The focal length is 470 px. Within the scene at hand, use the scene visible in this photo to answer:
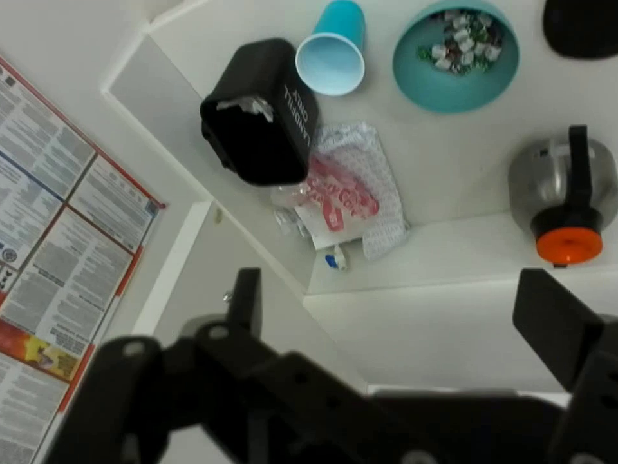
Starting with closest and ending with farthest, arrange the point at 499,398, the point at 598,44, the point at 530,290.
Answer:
the point at 499,398, the point at 530,290, the point at 598,44

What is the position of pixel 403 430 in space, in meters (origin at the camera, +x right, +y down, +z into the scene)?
(0.015, 0.032, 0.075)

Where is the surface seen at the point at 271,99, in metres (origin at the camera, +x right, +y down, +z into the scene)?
(-0.052, -0.185, 0.660)

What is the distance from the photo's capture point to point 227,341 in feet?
0.366

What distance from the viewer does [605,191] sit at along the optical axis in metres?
0.697

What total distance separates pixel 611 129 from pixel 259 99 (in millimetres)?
554

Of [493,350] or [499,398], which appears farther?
[493,350]

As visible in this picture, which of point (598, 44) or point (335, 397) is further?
point (598, 44)

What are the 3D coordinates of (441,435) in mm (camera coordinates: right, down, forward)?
(23, 36, 84)

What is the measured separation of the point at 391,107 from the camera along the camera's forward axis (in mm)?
803

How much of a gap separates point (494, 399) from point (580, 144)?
2.337 ft

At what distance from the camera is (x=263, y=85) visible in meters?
0.660

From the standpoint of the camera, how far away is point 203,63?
31.72 inches

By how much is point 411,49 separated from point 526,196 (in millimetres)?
291

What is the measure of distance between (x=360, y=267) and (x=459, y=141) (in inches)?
14.07

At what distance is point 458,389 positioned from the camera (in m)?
0.844

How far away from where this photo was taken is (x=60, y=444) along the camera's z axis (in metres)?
0.080

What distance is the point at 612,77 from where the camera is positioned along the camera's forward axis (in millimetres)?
683

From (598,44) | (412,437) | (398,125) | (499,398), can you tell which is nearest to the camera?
(412,437)

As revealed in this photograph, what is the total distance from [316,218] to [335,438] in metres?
0.847

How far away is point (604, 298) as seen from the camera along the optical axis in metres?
0.790

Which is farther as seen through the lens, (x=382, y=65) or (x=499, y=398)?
(x=382, y=65)

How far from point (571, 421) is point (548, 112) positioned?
78.1 centimetres
